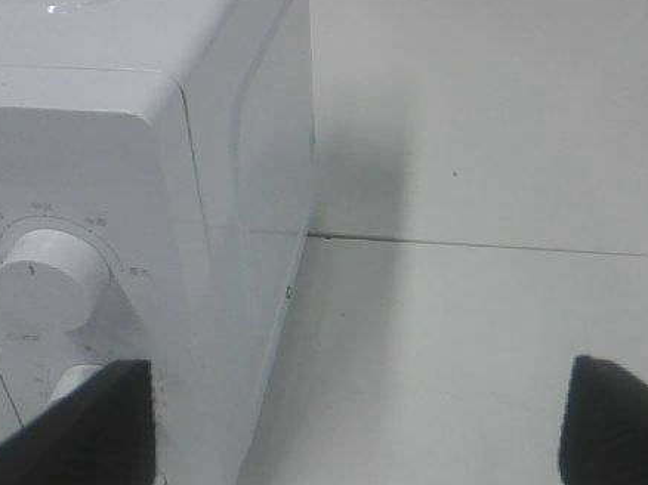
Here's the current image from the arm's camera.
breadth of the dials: 1.4 in
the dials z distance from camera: 10.5 in
